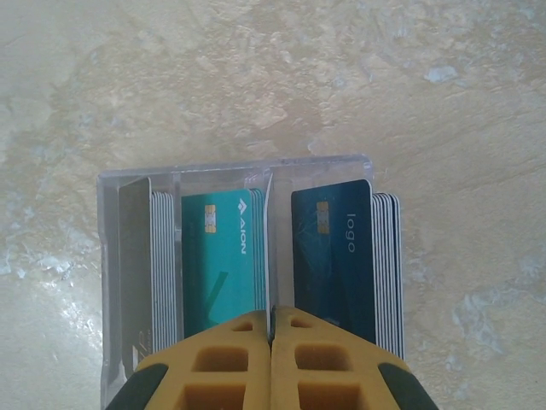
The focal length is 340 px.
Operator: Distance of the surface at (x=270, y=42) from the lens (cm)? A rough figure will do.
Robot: 17 centimeters
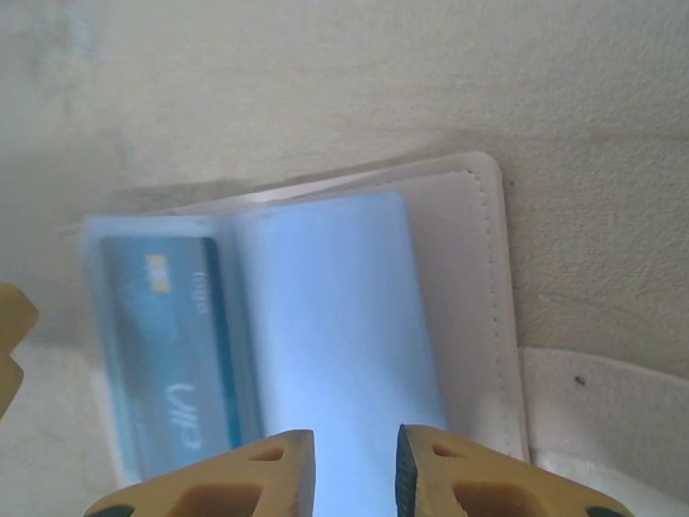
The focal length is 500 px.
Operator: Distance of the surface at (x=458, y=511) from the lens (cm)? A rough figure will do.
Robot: 6 centimeters
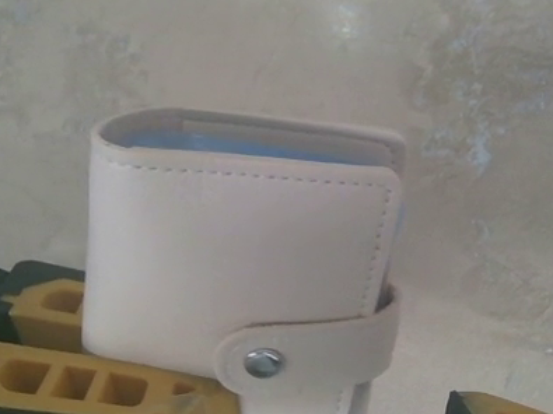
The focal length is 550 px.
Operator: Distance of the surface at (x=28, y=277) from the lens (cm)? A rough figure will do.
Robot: 17 centimeters
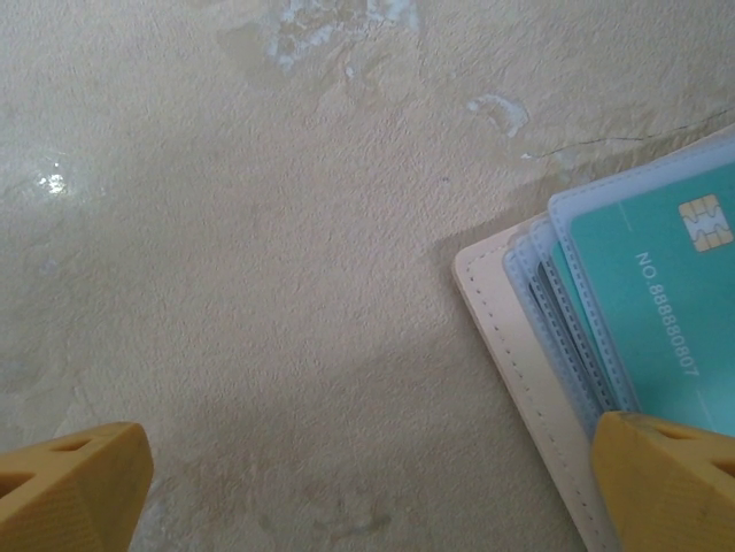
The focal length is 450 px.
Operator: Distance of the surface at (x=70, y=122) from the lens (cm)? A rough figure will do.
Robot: 12 centimeters
